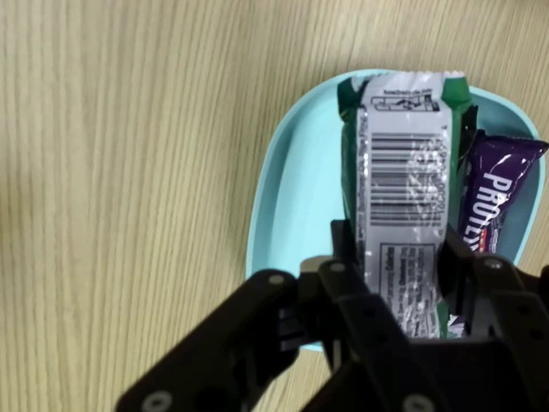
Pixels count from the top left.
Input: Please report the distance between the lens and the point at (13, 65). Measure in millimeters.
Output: 227 millimeters, roughly.
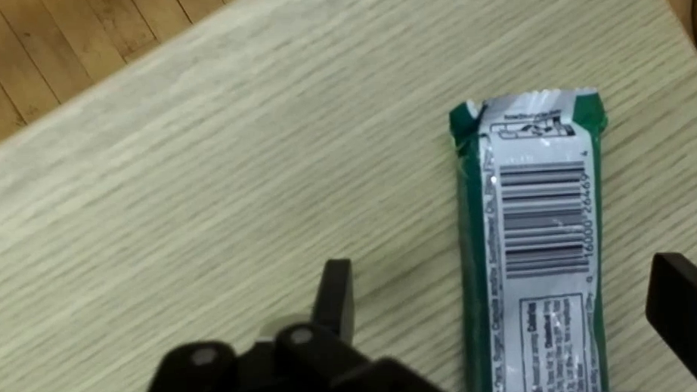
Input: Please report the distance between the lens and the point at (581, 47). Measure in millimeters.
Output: 176 millimeters, roughly.
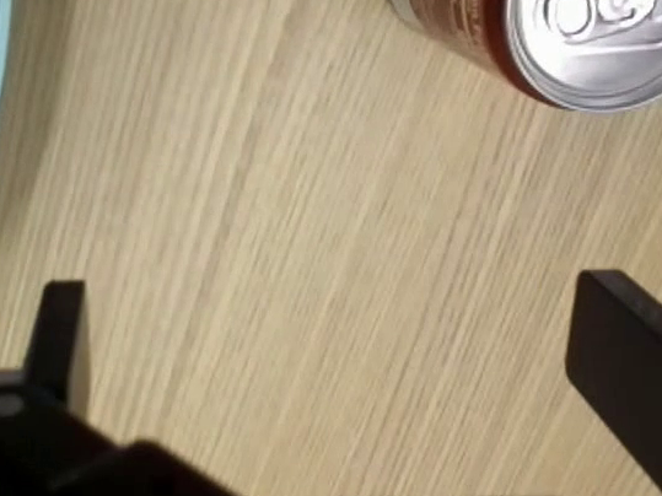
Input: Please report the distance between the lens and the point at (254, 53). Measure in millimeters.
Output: 310 millimeters, roughly.
